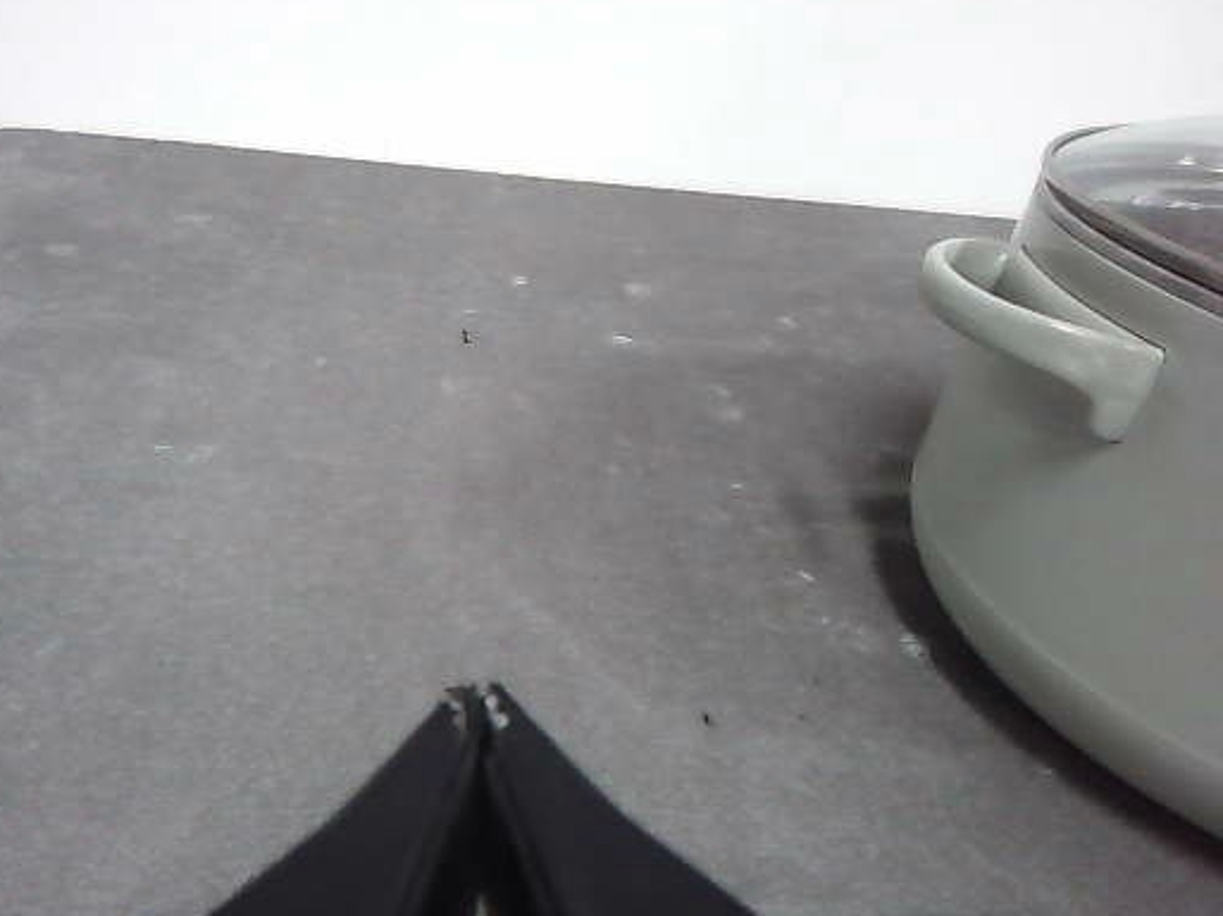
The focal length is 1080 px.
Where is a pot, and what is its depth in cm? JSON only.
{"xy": [1066, 483], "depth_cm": 27.6}
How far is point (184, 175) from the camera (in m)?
0.683
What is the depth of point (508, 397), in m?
0.469
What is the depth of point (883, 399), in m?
0.497
